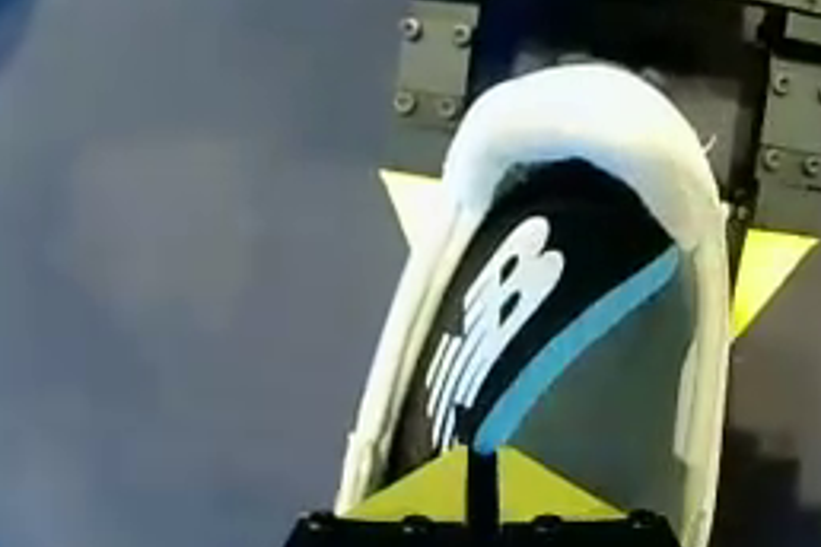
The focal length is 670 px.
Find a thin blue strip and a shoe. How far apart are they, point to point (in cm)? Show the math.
Thin blue strip: at (650, 278), depth ~ 11.3 cm
Shoe: at (558, 325), depth ~ 11.2 cm
Offset in the image plane ~ 1.8 cm
Depth offset = 11.3 - 11.2 = 0.1 cm
Distance = sqrt(offset in the image plane**2 + depth offset**2) = sqrt(1.8**2 + 0.1**2) = 1.8 cm
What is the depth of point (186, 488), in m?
0.242
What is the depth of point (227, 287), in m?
0.247
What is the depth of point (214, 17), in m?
0.263
